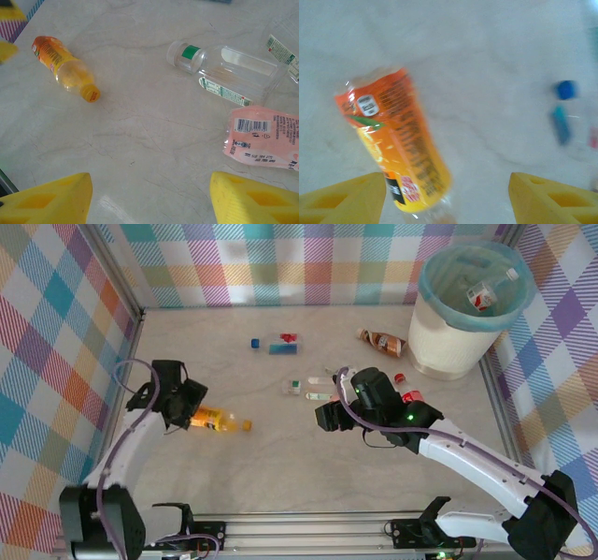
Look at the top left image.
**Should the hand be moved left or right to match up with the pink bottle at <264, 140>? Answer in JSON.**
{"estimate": "right"}

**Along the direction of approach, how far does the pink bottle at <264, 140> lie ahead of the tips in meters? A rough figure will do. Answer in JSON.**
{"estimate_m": 0.09}

